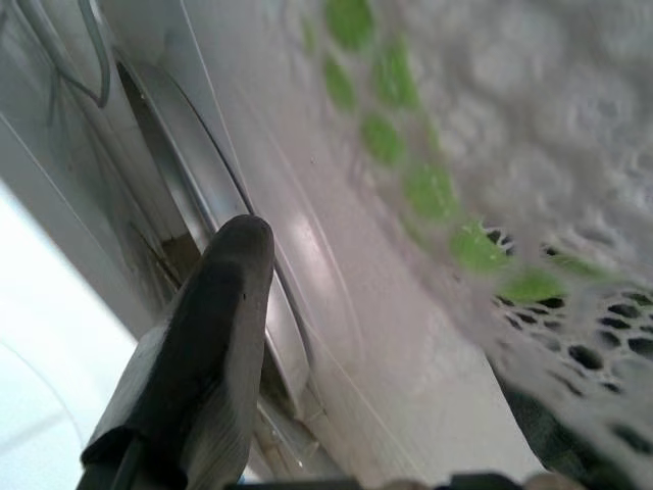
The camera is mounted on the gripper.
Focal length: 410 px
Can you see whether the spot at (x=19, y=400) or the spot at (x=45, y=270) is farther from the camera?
The spot at (x=19, y=400).

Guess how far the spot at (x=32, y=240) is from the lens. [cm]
19.4 centimeters.

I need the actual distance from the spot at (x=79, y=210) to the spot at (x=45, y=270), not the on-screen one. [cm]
3.9 centimeters.

